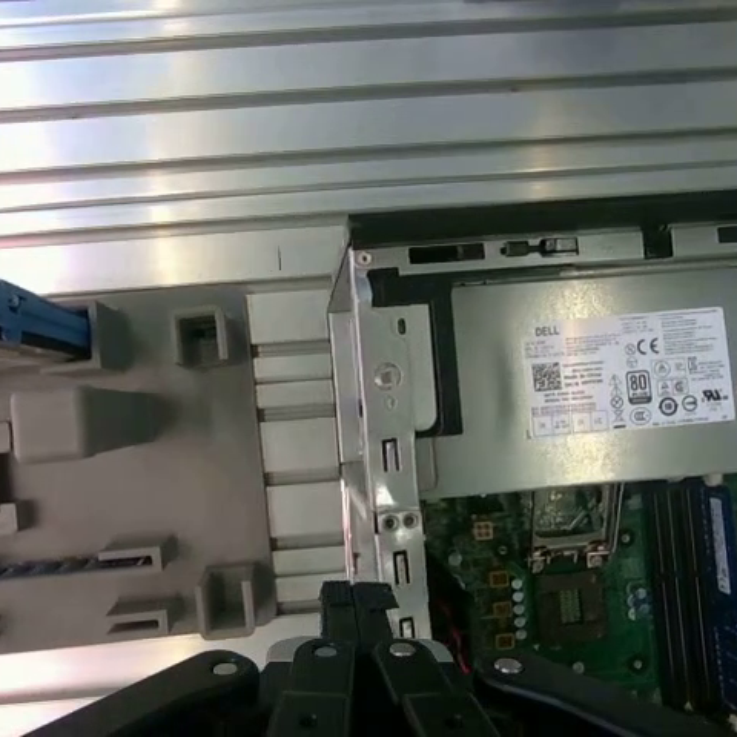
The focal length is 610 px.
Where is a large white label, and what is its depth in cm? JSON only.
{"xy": [653, 369], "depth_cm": 22.3}
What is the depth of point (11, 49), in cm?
38.2
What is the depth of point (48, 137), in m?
0.380
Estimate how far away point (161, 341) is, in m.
0.371
